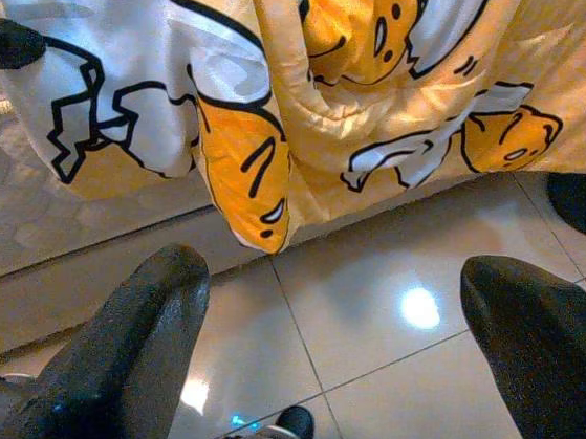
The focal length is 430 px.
How far is the point at (150, 196) away from the point at (270, 438), in centimeters? Round it. Spell it out. Twenty-six centimetres.
How far is the point at (299, 207) away from the point at (36, 90), in centimeters? Round it. Spell it out. Twenty-seven centimetres.
How far is the point at (44, 127) away from the point at (406, 373), in centimeters? Round it. Spell it out. Sixty centimetres.
I wonder if the point at (406, 373) is further away from the camera than the point at (36, 90). Yep.
depth check: the point at (44, 127) beyond the point at (150, 196)? Nope.
In this picture, how far from the camera is the point at (513, 36), in centimeters? Round it. Spell it out. Forty-two centimetres.
i need the depth for the point at (270, 438)
In centimeters, please. Round it. Spell it out. Thirty-four centimetres.
